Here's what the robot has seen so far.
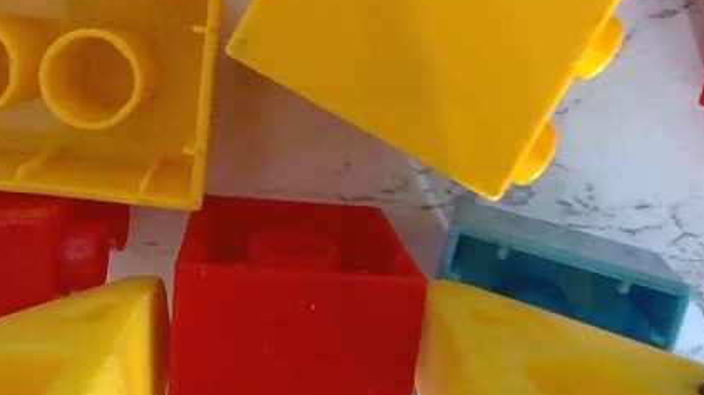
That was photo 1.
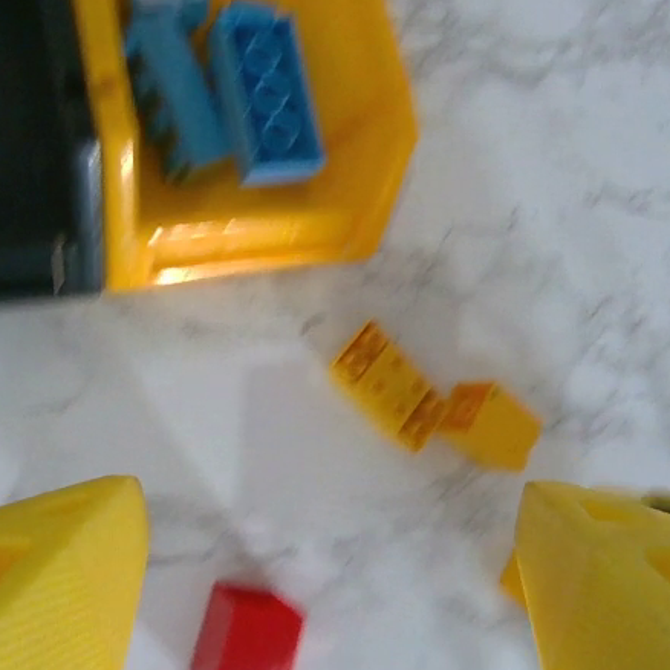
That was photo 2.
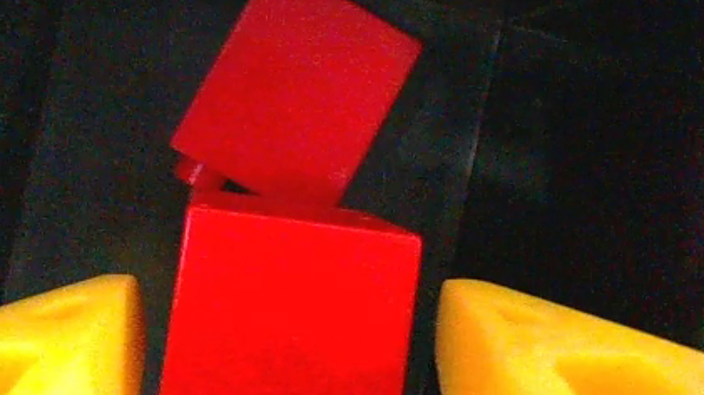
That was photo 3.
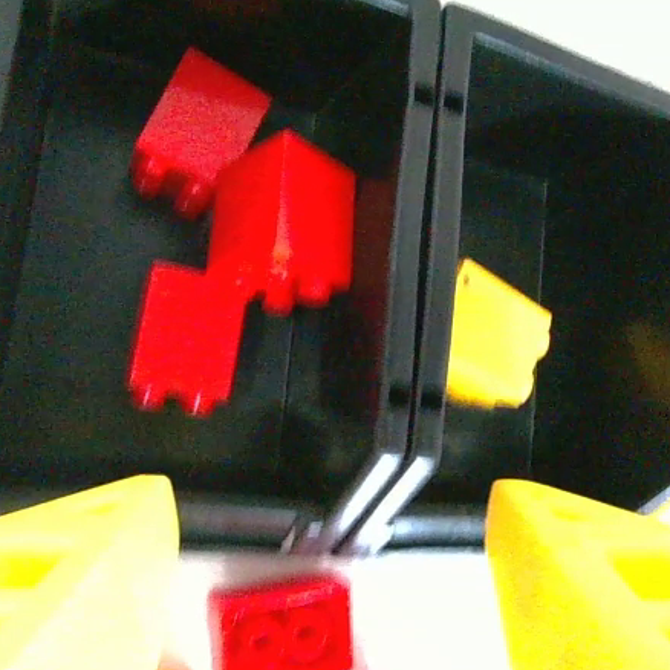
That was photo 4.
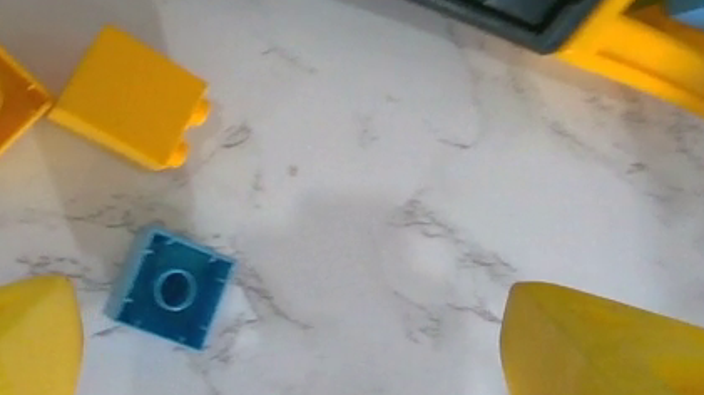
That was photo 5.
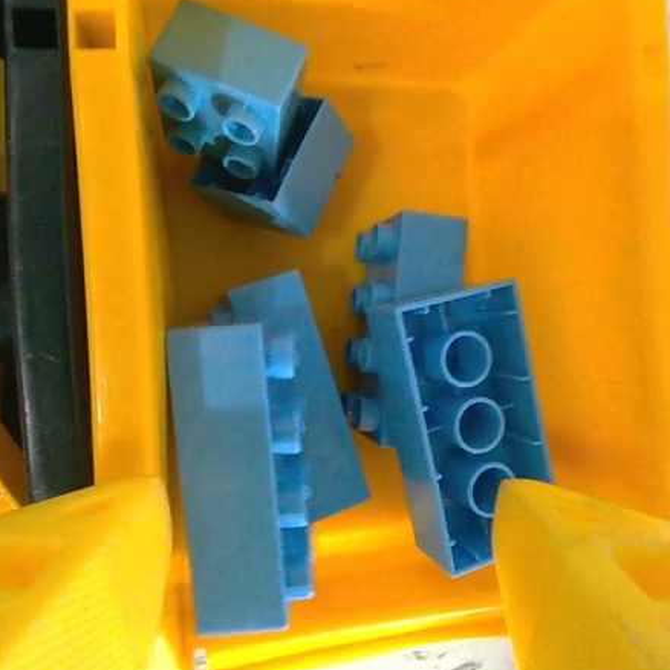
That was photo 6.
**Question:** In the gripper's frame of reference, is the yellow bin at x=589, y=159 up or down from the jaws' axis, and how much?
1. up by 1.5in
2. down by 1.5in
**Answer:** 1

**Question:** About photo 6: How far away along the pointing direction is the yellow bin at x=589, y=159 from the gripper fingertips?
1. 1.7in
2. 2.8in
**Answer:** 2

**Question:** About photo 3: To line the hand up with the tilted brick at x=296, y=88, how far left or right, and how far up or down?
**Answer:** Right by 0.0in / up by 0.7in

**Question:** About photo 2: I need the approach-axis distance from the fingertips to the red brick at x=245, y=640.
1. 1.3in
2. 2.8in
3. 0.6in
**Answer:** 2

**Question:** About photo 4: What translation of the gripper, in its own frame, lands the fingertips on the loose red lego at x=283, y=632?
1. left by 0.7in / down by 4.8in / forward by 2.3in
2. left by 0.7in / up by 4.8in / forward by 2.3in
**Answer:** 1

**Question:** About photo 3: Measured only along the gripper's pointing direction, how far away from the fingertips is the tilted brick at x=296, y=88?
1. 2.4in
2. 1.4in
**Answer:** 2

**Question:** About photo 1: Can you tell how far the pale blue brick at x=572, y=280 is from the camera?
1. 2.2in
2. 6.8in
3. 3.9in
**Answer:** 3

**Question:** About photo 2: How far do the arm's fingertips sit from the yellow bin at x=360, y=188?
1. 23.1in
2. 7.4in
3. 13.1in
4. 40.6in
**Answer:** 2

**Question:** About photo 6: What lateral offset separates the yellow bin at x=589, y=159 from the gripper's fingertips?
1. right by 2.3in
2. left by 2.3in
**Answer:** 1

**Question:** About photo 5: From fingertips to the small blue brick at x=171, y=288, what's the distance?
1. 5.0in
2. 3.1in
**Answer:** 1

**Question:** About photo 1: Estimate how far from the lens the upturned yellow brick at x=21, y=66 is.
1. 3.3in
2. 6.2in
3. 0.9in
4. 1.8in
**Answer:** 1

